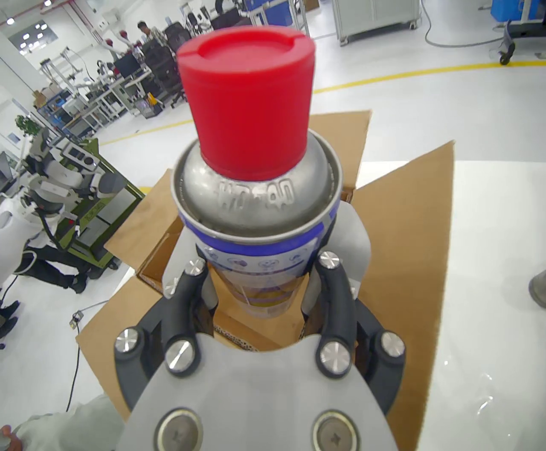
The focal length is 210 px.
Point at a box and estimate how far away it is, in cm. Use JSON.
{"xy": [404, 210], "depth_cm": 17.9}
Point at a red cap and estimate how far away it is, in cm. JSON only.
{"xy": [247, 80], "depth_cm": 4.3}
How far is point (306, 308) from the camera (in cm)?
9.2
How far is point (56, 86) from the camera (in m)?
4.056
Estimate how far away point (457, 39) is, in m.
1.631
